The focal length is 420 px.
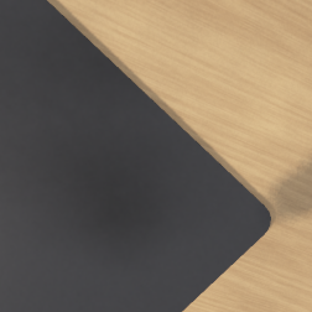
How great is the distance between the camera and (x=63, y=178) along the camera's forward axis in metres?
0.158

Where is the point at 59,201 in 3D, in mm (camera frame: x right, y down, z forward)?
(-38, 18, 161)

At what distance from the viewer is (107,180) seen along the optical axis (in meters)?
0.160

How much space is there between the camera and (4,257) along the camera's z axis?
0.165m

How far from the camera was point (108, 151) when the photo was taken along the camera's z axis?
157 mm

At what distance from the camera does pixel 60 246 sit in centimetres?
16.6

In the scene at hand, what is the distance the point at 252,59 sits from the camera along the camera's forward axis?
0.155 metres

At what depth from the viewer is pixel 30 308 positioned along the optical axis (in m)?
0.172

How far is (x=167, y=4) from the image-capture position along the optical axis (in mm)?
147

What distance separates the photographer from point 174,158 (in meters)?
0.160
